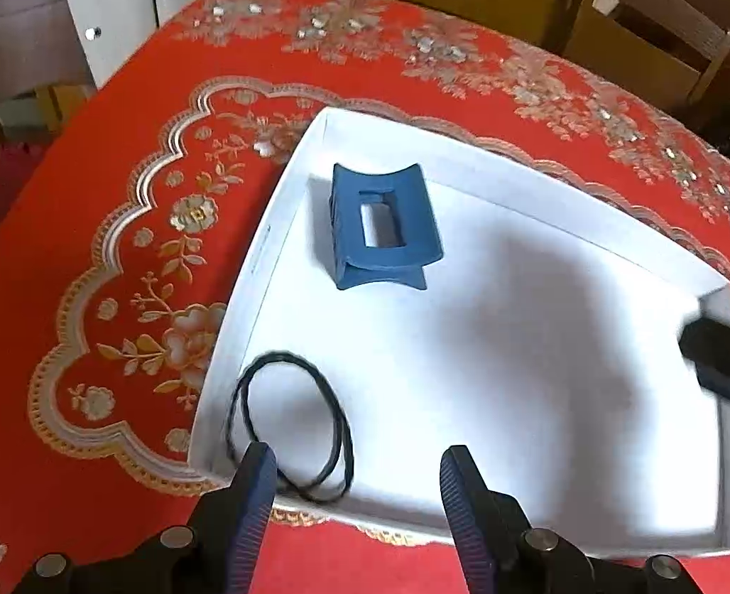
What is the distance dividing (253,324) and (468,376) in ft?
0.35

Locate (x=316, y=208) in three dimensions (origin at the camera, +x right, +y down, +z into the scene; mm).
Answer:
(-27, -50, 242)

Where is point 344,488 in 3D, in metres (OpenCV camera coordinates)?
(-0.008, 0.080, 0.171)

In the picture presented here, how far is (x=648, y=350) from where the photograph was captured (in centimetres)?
24.8

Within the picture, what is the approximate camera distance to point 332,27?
0.37m

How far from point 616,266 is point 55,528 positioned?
36.8 centimetres

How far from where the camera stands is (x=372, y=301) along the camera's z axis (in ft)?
0.72

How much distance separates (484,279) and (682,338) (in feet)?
0.43

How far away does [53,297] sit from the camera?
0.19m

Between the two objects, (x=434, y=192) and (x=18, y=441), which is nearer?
(x=18, y=441)

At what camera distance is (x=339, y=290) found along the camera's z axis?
0.716 ft

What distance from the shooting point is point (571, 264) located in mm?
265

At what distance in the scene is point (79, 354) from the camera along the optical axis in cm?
17.7

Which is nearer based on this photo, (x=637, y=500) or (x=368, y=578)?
(x=368, y=578)

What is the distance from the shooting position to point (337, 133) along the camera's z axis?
0.826 ft

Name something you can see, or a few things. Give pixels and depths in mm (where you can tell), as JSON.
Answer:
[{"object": "black hair tie", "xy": [291, 422]}, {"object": "shallow white tray", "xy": [574, 291], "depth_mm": 254}, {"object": "red tablecloth", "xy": [78, 287], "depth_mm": 193}]

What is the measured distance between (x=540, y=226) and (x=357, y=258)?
0.14 metres

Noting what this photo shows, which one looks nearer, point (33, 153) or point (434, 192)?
point (434, 192)
